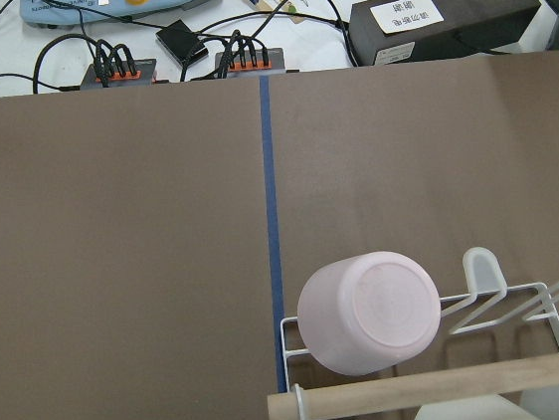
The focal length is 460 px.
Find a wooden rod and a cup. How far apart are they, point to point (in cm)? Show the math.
Wooden rod: pixel (500, 377), depth ≈ 21.1 cm
Cup: pixel (367, 307), depth ≈ 24.4 cm
Offset in the image plane ≈ 6.0 cm
Depth offset = 24.4 − 21.1 = 3.3 cm
Straight-line distance = √(offset in the image plane² + depth offset²) = √(6.0² + 3.3²) = 6.8 cm
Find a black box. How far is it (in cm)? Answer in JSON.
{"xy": [486, 8], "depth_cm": 58.1}
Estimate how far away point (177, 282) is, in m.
0.415
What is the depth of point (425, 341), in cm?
24.3
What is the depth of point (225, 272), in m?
0.417
